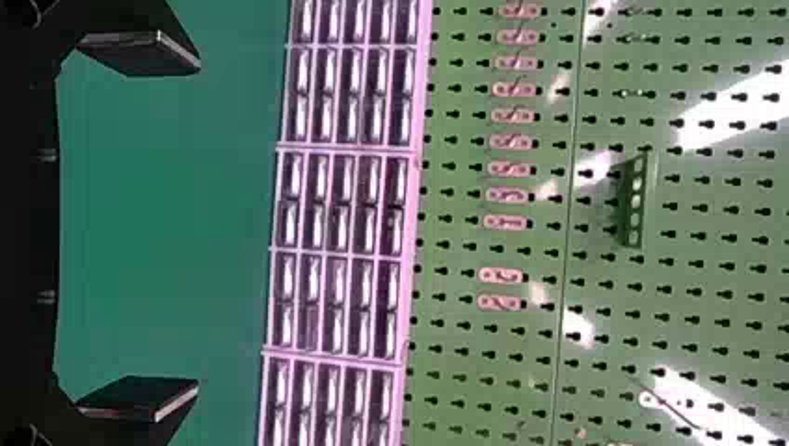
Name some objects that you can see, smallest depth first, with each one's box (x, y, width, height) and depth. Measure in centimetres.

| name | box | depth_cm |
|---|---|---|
| pink plastic rack | [259, 0, 173, 446] | 63.0 |
| green perforated board | [404, 0, 385, 446] | 73.2 |

